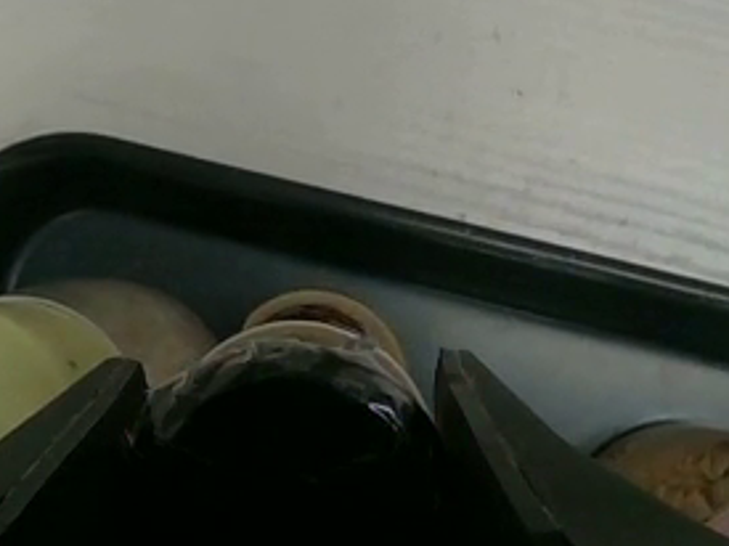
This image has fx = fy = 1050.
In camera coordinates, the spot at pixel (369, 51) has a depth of 267 mm.
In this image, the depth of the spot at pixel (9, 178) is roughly 244 mm.
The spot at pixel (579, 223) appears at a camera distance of 263 mm.
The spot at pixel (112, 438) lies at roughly 123 mm from the camera.
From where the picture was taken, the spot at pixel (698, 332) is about 249 mm away.
